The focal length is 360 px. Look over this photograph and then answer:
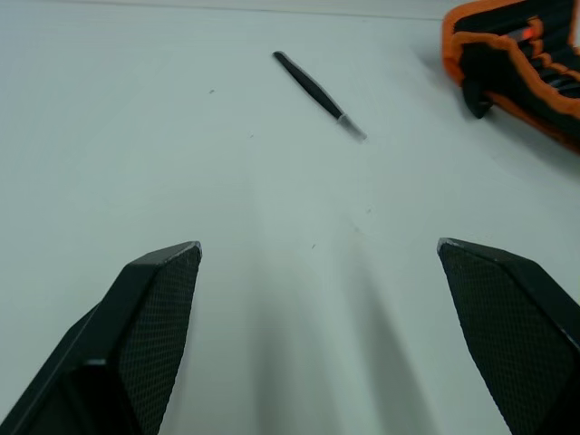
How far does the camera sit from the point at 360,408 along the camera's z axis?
0.402ft

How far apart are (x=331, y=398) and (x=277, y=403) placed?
0.062 feet

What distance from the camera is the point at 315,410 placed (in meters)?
0.122

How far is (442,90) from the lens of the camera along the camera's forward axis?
28.1cm

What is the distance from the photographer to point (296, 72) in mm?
256

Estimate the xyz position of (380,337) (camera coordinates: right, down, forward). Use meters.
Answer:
(0.035, 0.048, 0.139)

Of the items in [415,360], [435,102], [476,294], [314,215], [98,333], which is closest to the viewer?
[98,333]

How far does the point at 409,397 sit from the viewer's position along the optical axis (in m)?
0.125

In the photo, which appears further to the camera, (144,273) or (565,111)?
(565,111)

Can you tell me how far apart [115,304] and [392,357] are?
107 millimetres

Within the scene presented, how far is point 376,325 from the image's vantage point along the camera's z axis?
142 millimetres

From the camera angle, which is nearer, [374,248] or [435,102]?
[374,248]

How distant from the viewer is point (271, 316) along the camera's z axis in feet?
0.468

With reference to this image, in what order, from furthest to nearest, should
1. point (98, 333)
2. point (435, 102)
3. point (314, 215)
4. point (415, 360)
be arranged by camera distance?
point (435, 102) → point (314, 215) → point (415, 360) → point (98, 333)

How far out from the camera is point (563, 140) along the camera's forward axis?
23.9 cm

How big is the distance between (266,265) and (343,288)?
0.035 meters

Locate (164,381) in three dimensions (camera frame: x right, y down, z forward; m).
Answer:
(-0.026, 0.034, 0.072)

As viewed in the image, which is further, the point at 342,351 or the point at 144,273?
the point at 342,351

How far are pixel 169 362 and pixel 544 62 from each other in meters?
0.295

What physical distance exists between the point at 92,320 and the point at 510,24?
30.9 centimetres

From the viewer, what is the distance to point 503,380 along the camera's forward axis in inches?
2.81

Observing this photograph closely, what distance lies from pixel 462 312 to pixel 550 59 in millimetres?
247

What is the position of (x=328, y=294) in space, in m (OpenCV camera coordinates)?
(0.016, 0.033, 0.151)
